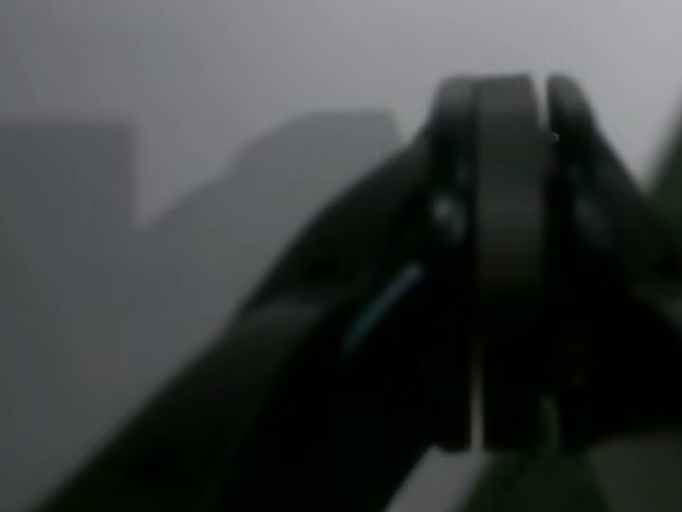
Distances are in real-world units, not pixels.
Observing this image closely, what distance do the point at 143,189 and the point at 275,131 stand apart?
0.03 m

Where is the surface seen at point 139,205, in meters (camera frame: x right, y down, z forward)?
(-0.038, -0.010, 0.178)

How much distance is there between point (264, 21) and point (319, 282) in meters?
0.09

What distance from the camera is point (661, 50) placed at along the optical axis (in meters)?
0.15

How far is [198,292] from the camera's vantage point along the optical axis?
0.18 metres

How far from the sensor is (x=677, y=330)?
0.236 ft

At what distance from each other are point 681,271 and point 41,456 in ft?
0.49

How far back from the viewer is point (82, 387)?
18.7 cm

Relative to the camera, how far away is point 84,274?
0.601 feet

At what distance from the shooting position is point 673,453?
74mm

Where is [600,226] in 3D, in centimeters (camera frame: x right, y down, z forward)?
(2.7, -0.3, 8.7)

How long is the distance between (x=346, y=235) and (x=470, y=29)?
0.08m

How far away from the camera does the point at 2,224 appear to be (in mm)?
185

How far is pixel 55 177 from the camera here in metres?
0.18

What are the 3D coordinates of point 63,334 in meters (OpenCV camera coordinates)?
(-0.053, 0.015, 0.187)

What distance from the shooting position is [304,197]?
0.559ft
